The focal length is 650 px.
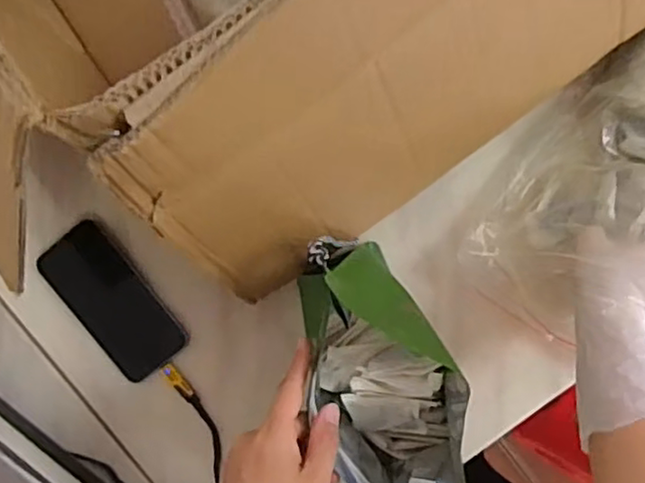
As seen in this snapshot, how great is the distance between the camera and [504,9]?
457 mm

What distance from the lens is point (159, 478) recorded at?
59.0cm

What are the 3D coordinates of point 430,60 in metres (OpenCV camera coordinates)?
(0.071, -0.113, 0.455)

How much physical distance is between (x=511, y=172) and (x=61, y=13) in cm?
41.6

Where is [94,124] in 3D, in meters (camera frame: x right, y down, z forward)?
(-0.121, -0.058, 0.367)

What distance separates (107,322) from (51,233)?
0.312 feet

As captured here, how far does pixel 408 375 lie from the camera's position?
464 mm

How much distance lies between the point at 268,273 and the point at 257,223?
5.9 cm

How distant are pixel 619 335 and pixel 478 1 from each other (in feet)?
0.770

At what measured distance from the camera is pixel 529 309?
0.566m

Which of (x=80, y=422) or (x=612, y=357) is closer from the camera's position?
(x=612, y=357)

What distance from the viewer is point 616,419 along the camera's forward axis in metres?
0.402

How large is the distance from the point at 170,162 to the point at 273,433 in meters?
0.176

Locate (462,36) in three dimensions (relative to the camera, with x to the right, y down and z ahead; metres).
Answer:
(0.091, -0.127, 0.456)

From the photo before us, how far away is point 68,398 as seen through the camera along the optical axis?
1.989 feet

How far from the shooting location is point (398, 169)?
1.693ft

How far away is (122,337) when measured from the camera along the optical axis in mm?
625

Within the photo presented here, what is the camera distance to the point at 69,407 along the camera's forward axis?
0.604 m

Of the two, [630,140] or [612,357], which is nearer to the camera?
[612,357]

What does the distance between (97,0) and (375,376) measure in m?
0.410
